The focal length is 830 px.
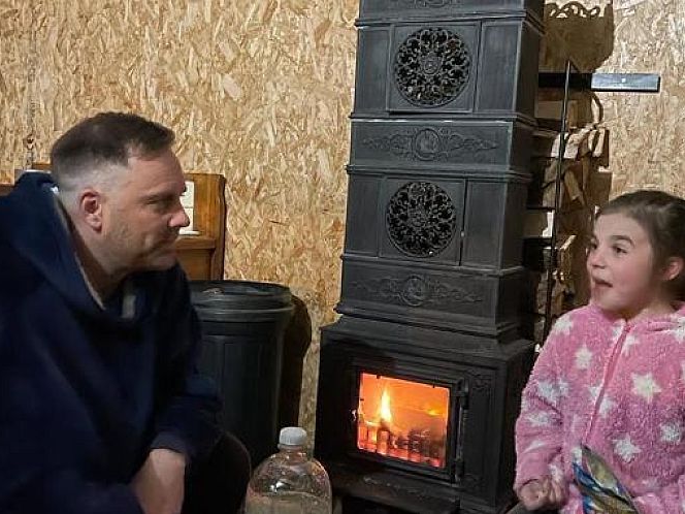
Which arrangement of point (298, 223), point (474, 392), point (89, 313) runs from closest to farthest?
point (89, 313) < point (474, 392) < point (298, 223)

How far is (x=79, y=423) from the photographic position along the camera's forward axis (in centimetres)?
141

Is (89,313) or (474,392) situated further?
(474,392)

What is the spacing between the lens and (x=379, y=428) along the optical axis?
2.58m

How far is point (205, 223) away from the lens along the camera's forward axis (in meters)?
3.24

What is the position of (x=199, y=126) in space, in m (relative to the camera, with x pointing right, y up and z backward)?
(-0.57, 0.52, -3.30)

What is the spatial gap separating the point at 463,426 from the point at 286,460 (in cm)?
53

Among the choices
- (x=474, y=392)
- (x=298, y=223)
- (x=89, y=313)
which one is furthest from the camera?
(x=298, y=223)

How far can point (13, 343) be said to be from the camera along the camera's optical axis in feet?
4.55

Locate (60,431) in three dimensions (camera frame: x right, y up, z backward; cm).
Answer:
(-47, -29, -139)

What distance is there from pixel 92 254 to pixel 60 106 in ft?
7.63

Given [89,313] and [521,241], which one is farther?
[521,241]

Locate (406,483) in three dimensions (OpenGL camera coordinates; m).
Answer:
(0.19, -0.68, -2.51)

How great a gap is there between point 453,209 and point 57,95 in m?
2.10

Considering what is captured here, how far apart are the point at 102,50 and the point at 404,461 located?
84.9 inches

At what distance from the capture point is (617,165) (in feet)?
8.70

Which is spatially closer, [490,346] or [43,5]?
[490,346]

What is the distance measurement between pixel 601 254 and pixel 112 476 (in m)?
1.05

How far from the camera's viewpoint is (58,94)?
366 cm

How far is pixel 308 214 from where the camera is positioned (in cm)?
309

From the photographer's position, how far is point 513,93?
7.62 ft

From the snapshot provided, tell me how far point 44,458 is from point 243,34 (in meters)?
2.17

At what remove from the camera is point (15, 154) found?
3829mm
